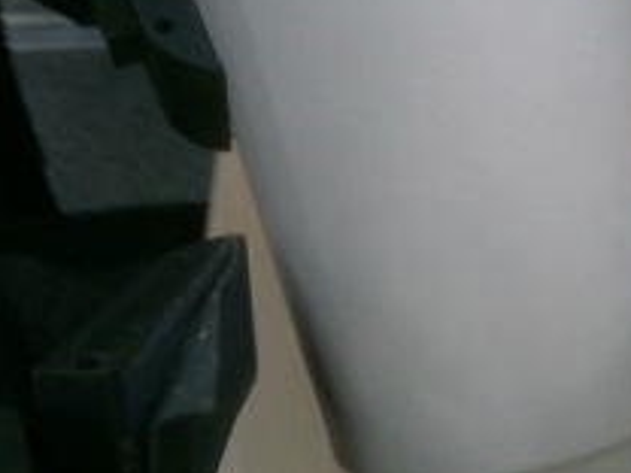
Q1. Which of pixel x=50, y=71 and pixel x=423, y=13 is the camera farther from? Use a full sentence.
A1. Measured from the camera, the farther of pixel x=50, y=71 and pixel x=423, y=13 is pixel x=50, y=71.

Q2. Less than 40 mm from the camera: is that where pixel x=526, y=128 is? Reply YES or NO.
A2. NO

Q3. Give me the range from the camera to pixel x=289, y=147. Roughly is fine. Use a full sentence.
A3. Pixel x=289, y=147 appears at a camera distance of 102 mm.

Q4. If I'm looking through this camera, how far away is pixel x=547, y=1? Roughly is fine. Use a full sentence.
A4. Looking through the camera, pixel x=547, y=1 is about 71 mm away.

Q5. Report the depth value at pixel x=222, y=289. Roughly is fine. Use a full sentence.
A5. Seen from the camera, pixel x=222, y=289 lies at a depth of 86 mm.

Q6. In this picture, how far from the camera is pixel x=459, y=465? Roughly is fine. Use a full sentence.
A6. Pixel x=459, y=465 sits 97 mm from the camera.

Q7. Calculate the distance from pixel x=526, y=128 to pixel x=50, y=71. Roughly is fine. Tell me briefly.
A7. Straight-line distance, pixel x=526, y=128 to pixel x=50, y=71: 1409 mm.

